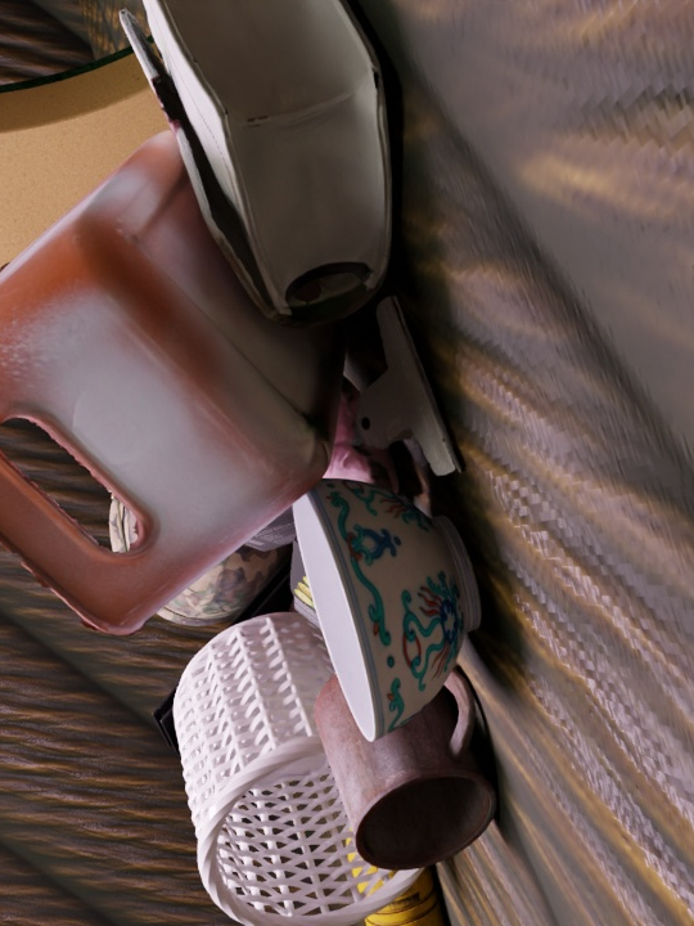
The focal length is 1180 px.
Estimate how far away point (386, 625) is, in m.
0.600
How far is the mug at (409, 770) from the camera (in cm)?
73.3
